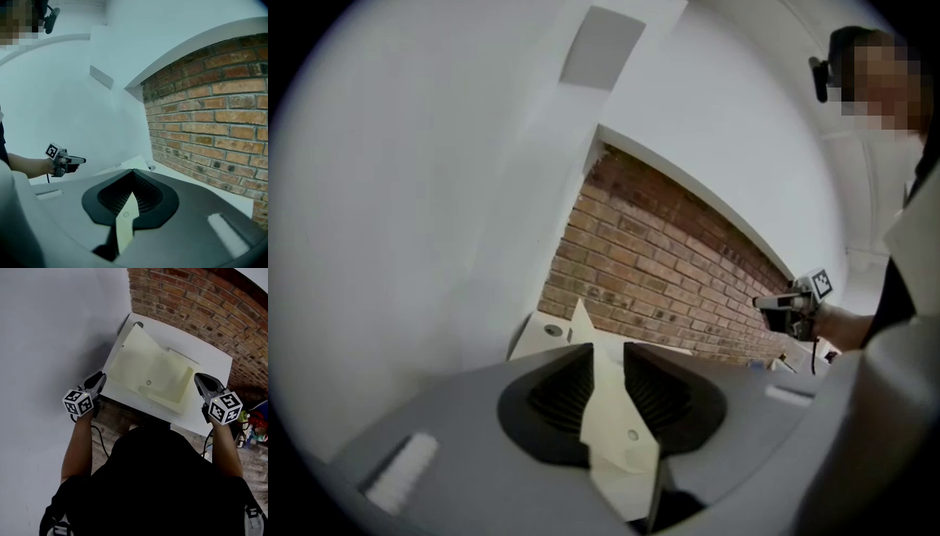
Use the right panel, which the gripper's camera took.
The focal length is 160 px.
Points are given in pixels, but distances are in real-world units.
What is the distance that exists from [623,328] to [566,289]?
300 millimetres

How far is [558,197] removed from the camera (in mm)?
373

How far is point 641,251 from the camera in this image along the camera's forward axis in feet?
2.06

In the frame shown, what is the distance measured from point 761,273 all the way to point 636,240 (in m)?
0.87

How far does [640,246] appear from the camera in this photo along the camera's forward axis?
2.044 ft

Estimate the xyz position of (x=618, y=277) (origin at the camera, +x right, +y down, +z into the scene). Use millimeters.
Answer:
(53, 41, 635)

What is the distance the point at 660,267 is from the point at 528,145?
609mm

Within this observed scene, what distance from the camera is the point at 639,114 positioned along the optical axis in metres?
0.38

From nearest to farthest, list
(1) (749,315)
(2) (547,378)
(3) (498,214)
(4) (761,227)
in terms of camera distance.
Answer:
(2) (547,378) → (3) (498,214) → (4) (761,227) → (1) (749,315)

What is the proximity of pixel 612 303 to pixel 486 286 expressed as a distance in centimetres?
45.1

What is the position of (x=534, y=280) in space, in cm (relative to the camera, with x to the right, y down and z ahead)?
(-22.0, 4.0, 50.2)

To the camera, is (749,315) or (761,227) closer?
(761,227)

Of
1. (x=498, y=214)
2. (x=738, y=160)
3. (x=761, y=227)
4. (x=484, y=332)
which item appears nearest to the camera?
(x=498, y=214)

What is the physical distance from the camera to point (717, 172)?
1.471ft

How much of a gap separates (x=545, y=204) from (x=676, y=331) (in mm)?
785

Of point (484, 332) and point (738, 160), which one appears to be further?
point (738, 160)

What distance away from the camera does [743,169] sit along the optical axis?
1.503 ft

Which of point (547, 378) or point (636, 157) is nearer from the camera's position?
point (547, 378)

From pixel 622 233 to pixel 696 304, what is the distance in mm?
512

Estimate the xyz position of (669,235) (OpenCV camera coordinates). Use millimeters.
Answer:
(269, -131, 632)

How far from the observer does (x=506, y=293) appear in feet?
1.26

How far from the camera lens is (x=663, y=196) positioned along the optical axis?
1.950 feet

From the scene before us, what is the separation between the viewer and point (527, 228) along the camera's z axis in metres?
0.36
